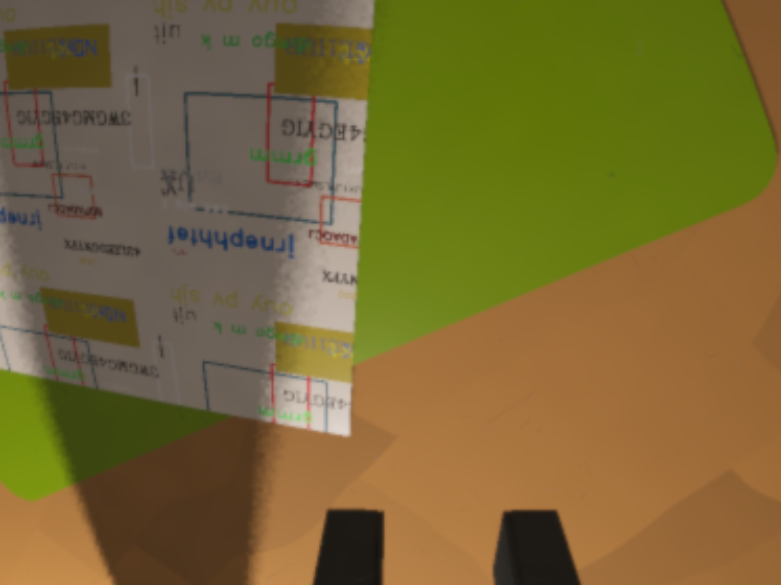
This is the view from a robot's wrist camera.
Please estimate the fingertips' distance from the sheet of paper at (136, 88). I need it in mm.
~178mm

Please estimate the fingertips' distance from point (594, 293). I need it in mm.
~128mm

